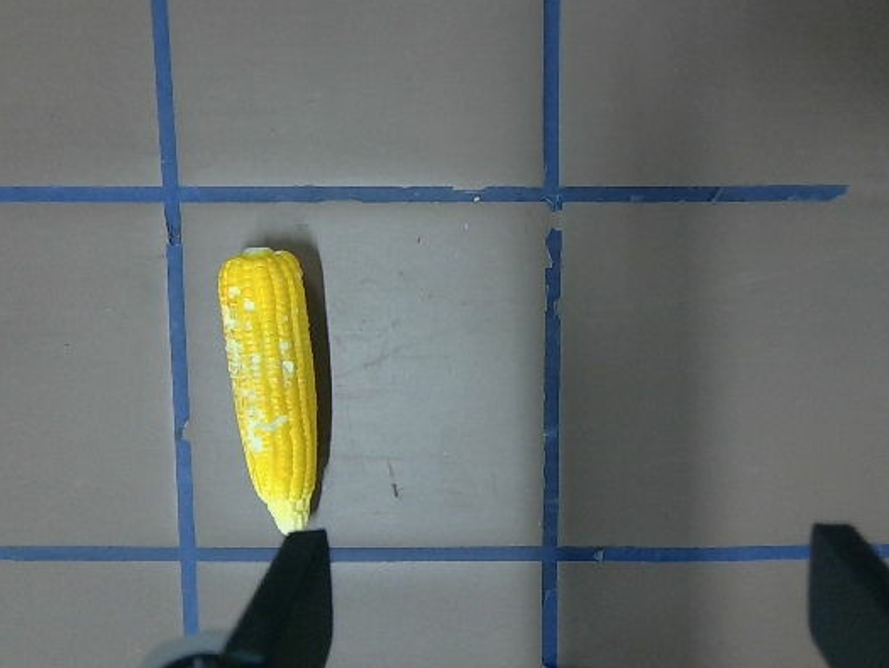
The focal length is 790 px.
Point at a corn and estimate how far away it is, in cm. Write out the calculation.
Pixel: (263, 299)
Edges: (235, 395), (314, 384)
Size in the image = √((314 - 235)² + (395 - 384)²) = 80 px
Physical size ≈ 4.6 cm
Distance from the camera = focal length · physical size / size in the image = 790 · 4.6 / 80 = 45.4 cm
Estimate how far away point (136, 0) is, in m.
0.475
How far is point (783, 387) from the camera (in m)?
0.509
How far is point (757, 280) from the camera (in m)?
0.499
